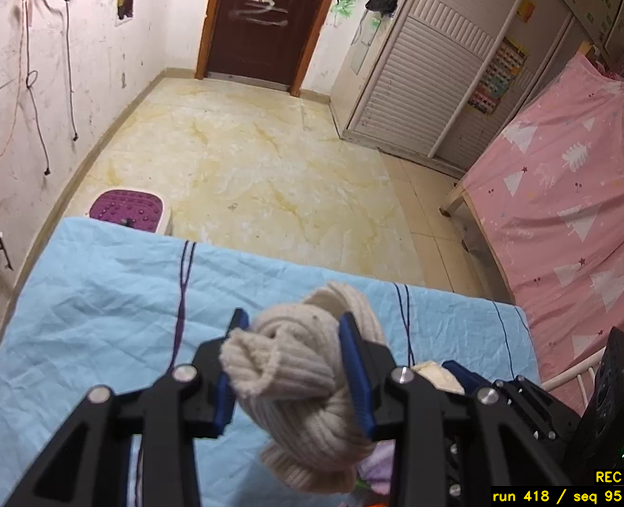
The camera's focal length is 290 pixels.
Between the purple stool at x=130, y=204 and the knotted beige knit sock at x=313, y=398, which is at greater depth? Farther: the purple stool
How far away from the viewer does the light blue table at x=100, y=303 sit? 17.5 cm, roughly.
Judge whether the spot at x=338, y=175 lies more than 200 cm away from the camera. nope
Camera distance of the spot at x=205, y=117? About 166.4 cm.
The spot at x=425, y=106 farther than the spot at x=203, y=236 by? Looks like 64.2 cm.
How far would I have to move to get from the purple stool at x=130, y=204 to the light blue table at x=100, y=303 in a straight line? Roughly 98.3 cm.
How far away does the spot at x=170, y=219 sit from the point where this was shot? It's roughly 103.6 cm from the lens.
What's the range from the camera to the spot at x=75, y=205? Close to 98.6 cm.
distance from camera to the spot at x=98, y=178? 111.6 cm.
